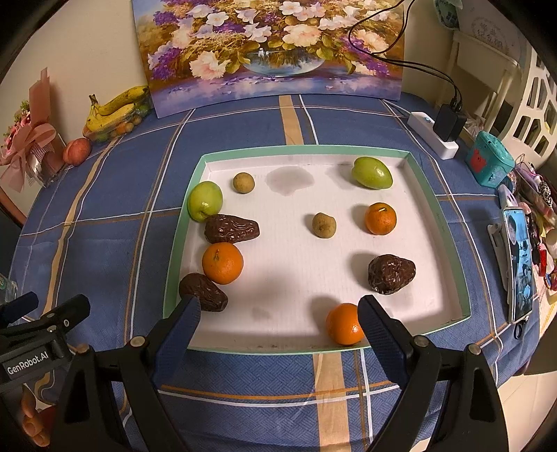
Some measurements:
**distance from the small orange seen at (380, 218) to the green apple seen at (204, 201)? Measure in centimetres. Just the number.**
17.8

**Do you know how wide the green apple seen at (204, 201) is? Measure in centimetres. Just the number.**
4.2

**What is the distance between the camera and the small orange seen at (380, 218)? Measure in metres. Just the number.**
0.194

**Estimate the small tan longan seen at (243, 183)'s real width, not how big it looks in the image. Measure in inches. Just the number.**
1.0

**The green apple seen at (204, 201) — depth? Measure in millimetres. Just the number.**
209

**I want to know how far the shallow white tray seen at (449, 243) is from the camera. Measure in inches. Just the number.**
7.1

